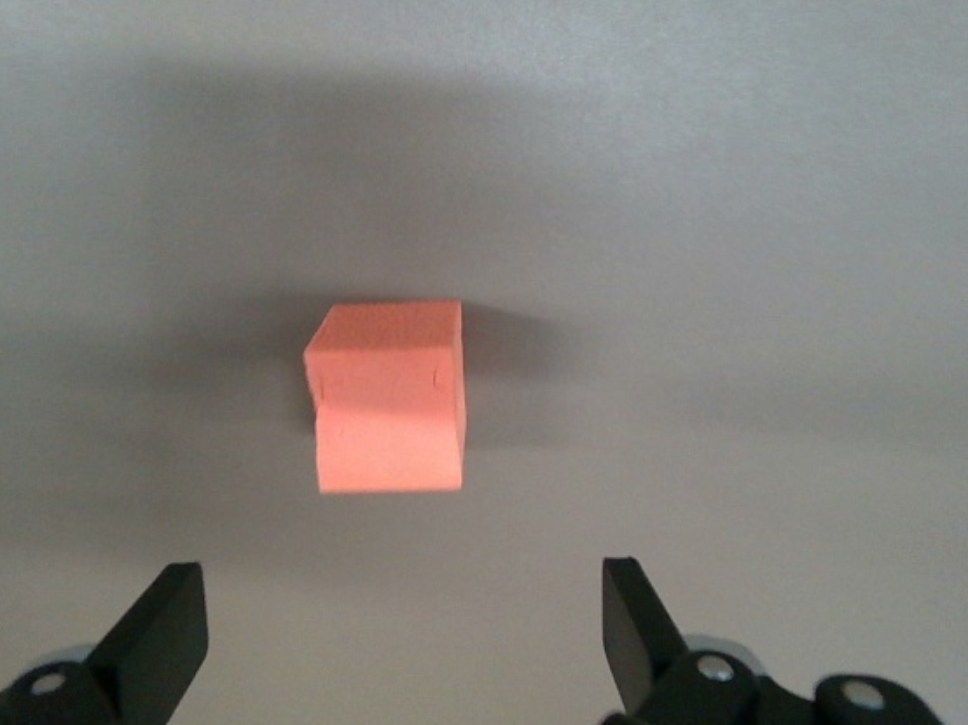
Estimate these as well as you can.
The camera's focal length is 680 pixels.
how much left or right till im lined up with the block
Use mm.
That's 12 millimetres to the left.

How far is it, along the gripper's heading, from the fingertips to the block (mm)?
109 millimetres more.

